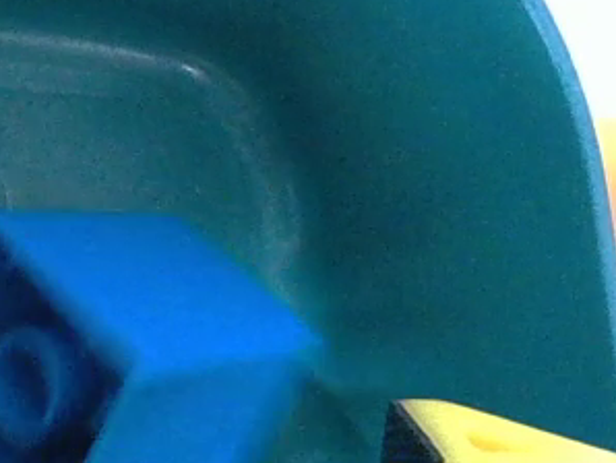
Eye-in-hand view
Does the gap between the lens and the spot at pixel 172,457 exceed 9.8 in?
Nope
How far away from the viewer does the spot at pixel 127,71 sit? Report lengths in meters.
Roughly 0.147 m
